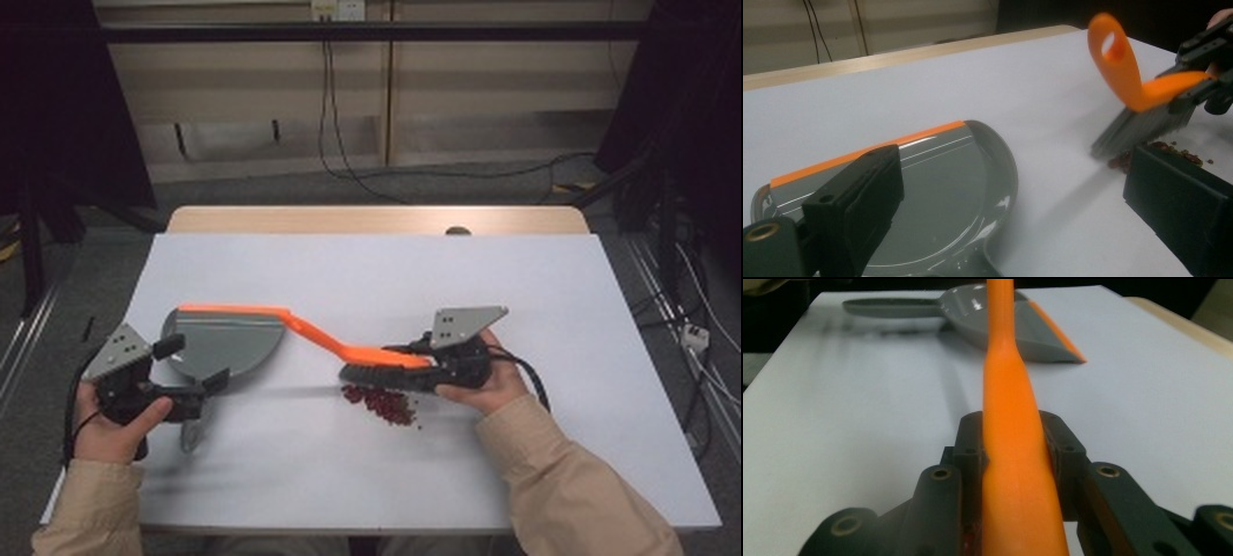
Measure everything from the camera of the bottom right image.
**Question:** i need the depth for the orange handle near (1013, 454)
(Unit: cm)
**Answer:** It's roughly 8.1 cm from the lens.

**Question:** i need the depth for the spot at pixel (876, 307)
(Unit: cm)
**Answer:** It's roughly 27.1 cm from the lens.

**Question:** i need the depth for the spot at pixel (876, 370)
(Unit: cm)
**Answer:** It's roughly 25.0 cm from the lens.

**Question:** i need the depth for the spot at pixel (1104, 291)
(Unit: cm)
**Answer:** It's roughly 45.6 cm from the lens.

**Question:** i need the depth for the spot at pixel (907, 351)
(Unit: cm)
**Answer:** It's roughly 27.9 cm from the lens.

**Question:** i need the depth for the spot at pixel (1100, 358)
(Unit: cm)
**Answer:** It's roughly 28.4 cm from the lens.

